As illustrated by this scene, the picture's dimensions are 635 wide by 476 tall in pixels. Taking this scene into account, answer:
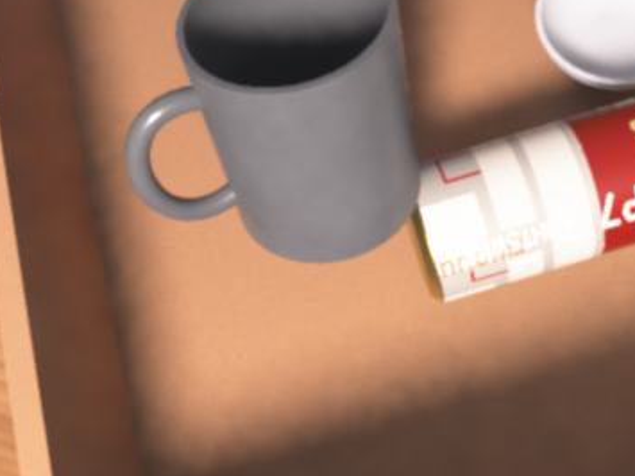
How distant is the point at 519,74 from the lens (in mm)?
555

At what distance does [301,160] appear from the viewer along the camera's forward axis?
39.5 centimetres

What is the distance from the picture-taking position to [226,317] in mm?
523

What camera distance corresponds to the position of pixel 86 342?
476mm

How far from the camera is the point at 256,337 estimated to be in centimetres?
51.6
